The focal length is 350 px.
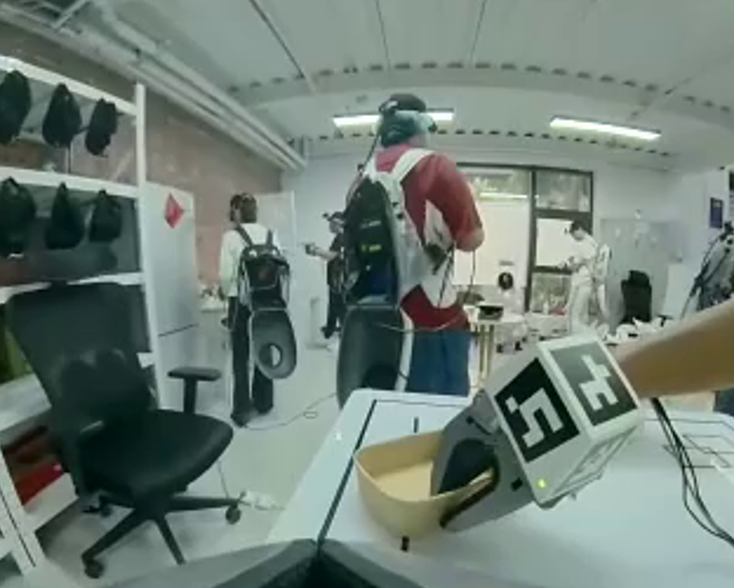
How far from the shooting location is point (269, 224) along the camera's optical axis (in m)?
4.29

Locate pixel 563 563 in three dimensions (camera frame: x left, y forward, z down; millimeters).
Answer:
(-204, 270, 251)

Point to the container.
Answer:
(403, 488)

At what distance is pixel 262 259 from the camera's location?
2.13 meters

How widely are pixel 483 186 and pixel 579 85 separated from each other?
196.8cm

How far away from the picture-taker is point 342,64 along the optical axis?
3.17 metres

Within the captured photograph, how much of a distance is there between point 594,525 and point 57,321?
1.55 m

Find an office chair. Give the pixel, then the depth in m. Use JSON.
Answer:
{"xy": [118, 426], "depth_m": 1.093}

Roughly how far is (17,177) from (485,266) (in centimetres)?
505.6

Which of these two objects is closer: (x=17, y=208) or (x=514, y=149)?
(x=17, y=208)

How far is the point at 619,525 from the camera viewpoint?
31.2 centimetres

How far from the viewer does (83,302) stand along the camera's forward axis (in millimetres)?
1145

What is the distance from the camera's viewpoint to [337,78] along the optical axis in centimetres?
335.1

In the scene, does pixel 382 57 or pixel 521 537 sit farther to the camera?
pixel 382 57

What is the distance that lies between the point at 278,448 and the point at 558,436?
2.06 metres

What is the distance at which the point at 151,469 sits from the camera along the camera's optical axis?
2.884ft

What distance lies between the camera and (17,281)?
96.4 cm

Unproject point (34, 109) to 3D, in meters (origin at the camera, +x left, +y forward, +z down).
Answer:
(1.415, 1.134, -0.914)

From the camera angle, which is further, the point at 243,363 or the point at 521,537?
the point at 243,363
